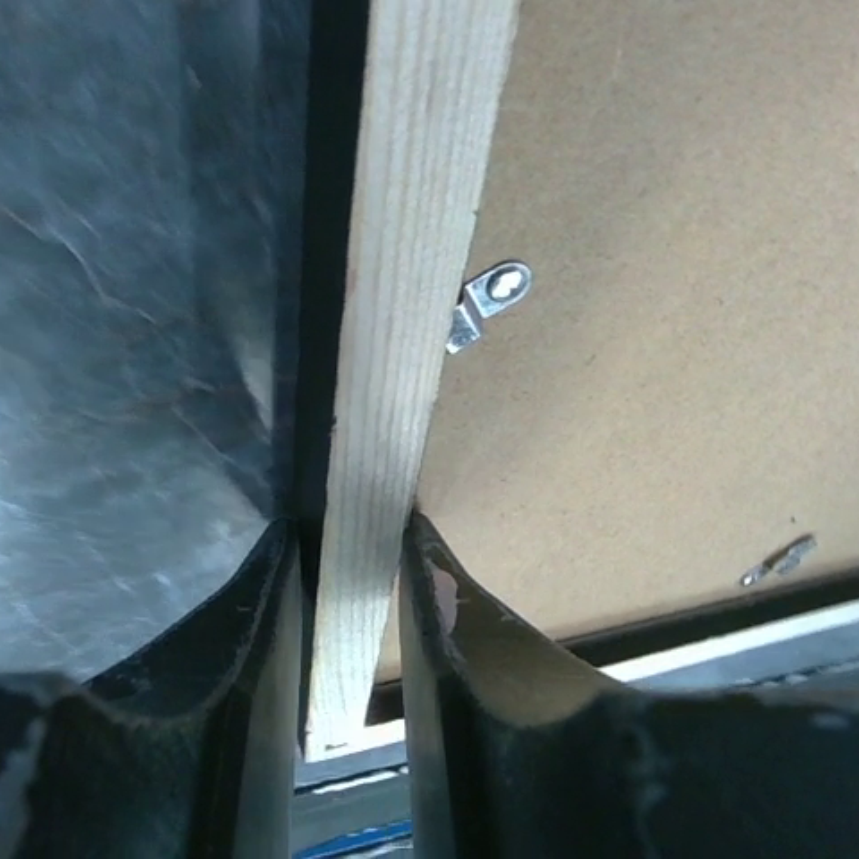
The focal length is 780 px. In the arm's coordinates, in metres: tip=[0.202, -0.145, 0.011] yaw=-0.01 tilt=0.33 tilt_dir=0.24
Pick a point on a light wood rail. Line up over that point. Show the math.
Light wood rail: at (417, 269)
Going straight down, the gripper lands at: (351, 528)
Gap right in the picture ≈ 0.008 m
Gap up in the picture ≈ 0.060 m
Picture right, in the arm's axes = (cos(yaw), sin(yaw)) = (cos(-0.01), sin(-0.01)) = (1.000, -0.010)
Picture up, in the arm's axes = (-sin(yaw), cos(yaw)) = (0.010, 1.000)
Move = gap right × picture right + gap up × picture up = 0.008 × (1.000, -0.010) + 0.060 × (0.010, 1.000) = (0.009, 0.060) m
Target = tip + move = (0.202, -0.145) + (0.009, 0.060) = (0.211, -0.085) m
Length of the move = √(0.009² + 0.060²) = 0.061 m
Already lined up (within 0.02 m)? 0.061 ≥ 0.02, so no
